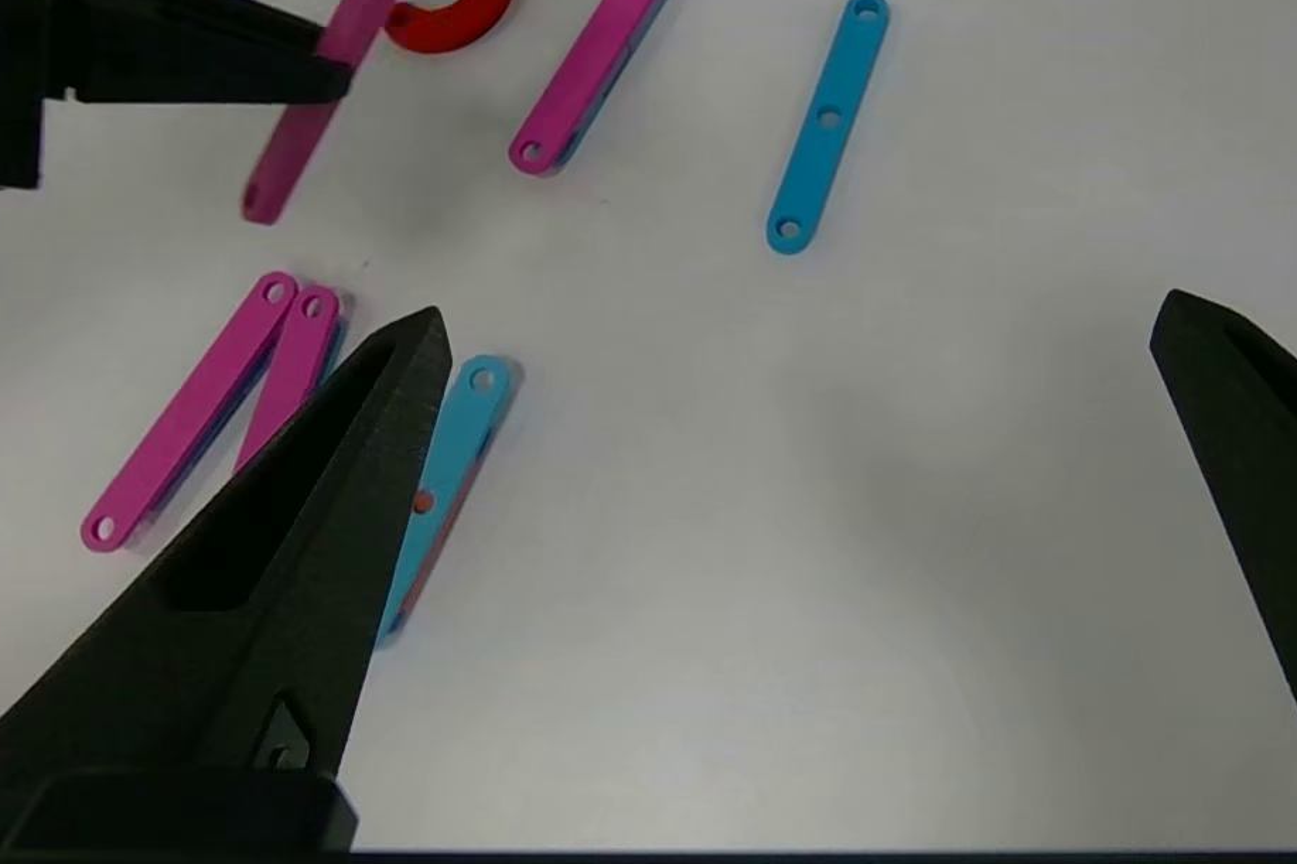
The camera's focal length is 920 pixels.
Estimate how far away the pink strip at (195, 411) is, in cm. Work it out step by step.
True size ≈ 12.9 cm
Endpoints: (94, 550), (292, 278)
Apparent size = √((292 − 94)² + (550 − 278)²) = 336 px
Distance = focal length × true size / apparent size = 920 × 12.9 / 336 = 35.3 cm
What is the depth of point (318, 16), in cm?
42.9
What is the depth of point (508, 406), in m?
0.36
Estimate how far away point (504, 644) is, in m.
0.33
